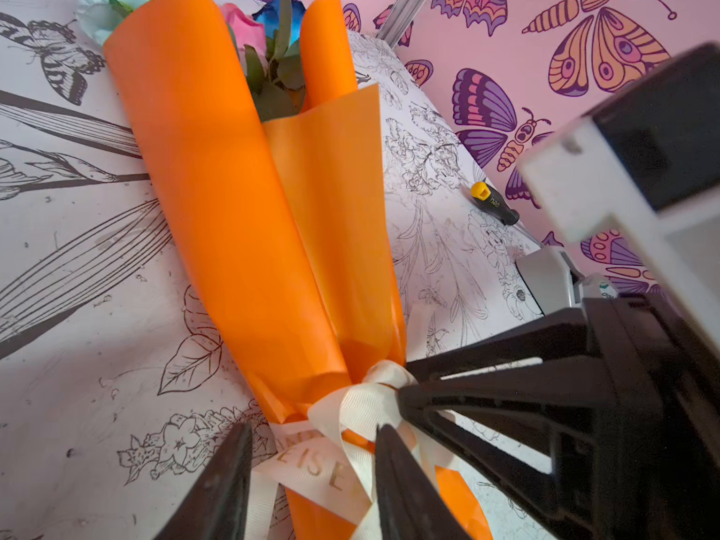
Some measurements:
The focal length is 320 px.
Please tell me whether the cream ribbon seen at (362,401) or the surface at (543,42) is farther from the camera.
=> the surface at (543,42)
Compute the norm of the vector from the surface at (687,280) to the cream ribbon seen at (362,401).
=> 11.1 cm
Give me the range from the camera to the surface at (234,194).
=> 15.0 cm
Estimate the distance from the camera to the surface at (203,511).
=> 6.0 cm
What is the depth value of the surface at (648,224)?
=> 9.6 cm
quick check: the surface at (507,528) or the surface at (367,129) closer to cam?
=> the surface at (367,129)
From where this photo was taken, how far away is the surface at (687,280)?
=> 9.7 cm
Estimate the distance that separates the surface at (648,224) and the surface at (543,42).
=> 61.9 cm
